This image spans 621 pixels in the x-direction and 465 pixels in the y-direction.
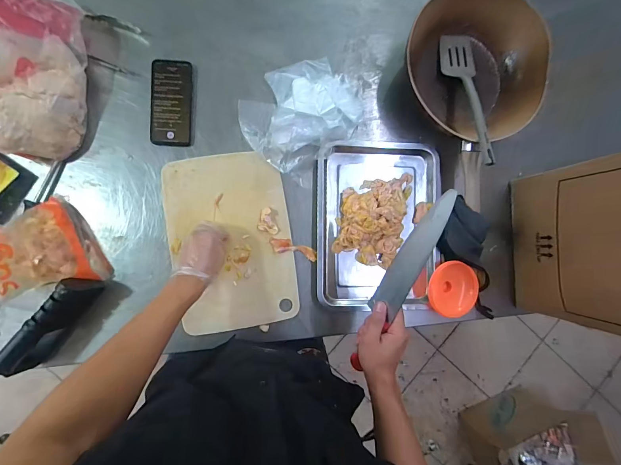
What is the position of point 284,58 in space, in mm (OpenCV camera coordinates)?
(-55, -372, 660)

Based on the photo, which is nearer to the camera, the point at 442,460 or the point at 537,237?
the point at 537,237

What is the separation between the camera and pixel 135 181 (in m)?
0.617

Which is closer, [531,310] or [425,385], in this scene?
[531,310]

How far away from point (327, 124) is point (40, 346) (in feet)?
2.244

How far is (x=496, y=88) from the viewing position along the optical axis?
693 millimetres

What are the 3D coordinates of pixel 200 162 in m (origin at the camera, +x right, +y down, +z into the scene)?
(-0.222, -0.141, 0.623)

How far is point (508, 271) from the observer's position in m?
0.681

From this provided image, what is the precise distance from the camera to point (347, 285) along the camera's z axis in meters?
0.652

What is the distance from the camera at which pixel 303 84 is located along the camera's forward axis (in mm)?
621

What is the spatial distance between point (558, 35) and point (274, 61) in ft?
2.546

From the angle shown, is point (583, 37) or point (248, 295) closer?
point (248, 295)

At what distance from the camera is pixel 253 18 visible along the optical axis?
0.639 m

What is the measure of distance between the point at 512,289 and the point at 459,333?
0.925 meters

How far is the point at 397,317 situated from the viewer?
19.35 inches

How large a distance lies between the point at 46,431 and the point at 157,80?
0.593 metres

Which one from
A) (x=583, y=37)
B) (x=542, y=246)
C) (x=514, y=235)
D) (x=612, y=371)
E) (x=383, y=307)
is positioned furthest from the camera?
(x=612, y=371)

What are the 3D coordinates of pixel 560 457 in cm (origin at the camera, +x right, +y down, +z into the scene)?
(97.6, 88.2, 120.8)

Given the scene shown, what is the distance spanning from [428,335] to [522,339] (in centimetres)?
49.7

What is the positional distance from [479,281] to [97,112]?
856mm

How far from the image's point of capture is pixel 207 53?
0.631 m

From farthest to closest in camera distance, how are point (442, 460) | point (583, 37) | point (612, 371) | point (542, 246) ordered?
point (612, 371), point (442, 460), point (583, 37), point (542, 246)

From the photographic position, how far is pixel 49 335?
0.578 m
